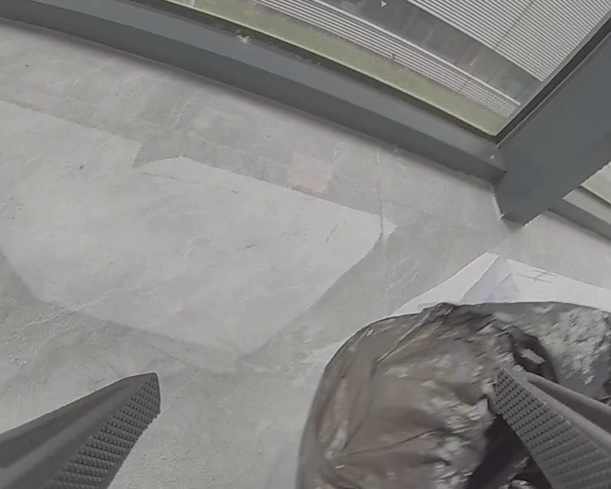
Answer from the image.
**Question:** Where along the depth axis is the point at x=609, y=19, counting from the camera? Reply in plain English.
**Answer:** In camera coordinates, the point at x=609, y=19 has a depth of 0.373 m.

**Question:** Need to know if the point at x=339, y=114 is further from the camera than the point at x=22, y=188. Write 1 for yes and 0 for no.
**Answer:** 1

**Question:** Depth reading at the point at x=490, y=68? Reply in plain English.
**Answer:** The point at x=490, y=68 sits 0.497 m from the camera.

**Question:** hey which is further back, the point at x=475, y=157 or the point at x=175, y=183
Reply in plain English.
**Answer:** Of the point at x=475, y=157 and the point at x=175, y=183, the camera is farther from the point at x=475, y=157.

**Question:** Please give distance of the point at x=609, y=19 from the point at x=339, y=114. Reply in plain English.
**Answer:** Between the point at x=609, y=19 and the point at x=339, y=114, the distance is 0.477 m.

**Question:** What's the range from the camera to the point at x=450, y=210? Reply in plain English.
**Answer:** Looking through the camera, the point at x=450, y=210 is about 0.531 m away.

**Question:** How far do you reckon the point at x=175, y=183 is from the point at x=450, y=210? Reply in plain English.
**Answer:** The distance of the point at x=175, y=183 from the point at x=450, y=210 is about 0.404 m.

